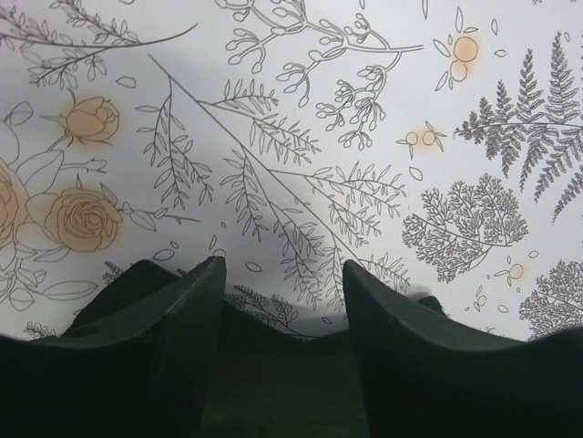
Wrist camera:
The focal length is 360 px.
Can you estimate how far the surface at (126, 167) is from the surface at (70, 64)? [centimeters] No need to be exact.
Around 4 centimeters, point to point.
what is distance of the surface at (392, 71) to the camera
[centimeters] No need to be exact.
It's about 16 centimeters away.
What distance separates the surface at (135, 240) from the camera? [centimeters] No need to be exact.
Close to 15 centimeters.
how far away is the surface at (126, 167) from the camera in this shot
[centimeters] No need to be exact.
Looks like 14 centimeters.
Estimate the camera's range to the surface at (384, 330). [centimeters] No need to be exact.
It's roughly 9 centimeters from the lens.
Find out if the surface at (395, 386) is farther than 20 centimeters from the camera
nope
